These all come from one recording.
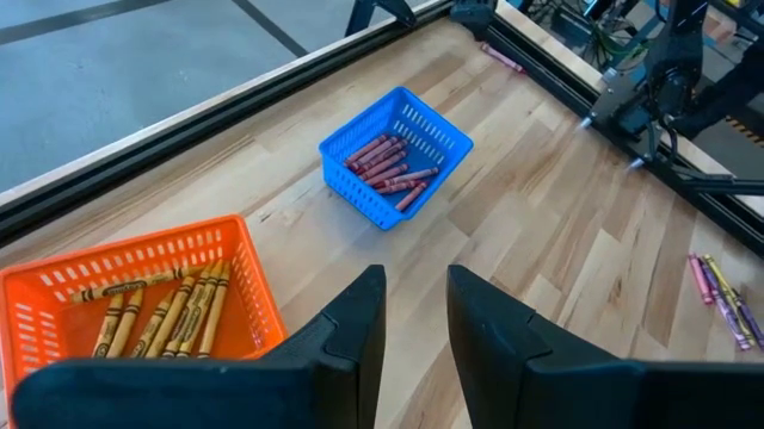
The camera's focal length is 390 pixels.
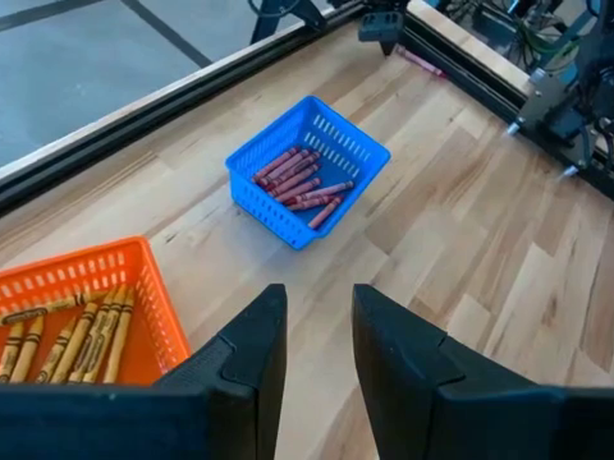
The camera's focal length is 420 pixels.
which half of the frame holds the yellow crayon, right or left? left
